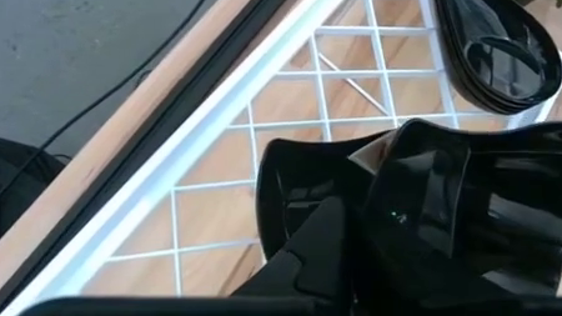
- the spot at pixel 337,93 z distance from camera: 35.7 cm
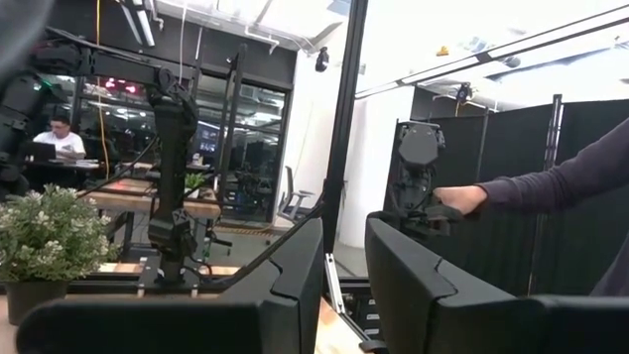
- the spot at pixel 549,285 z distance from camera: 170.6 cm
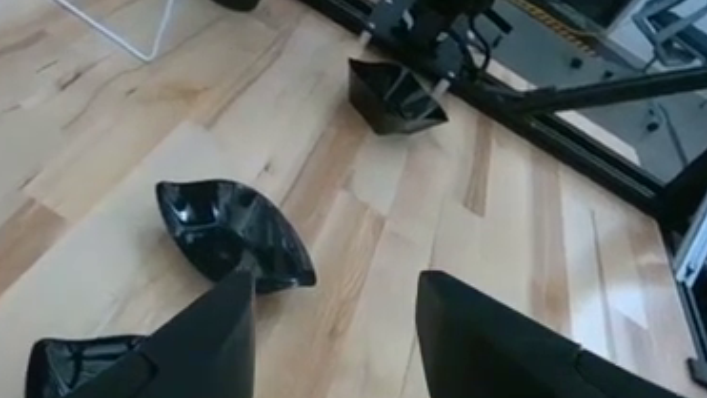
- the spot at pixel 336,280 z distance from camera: 42.4 cm
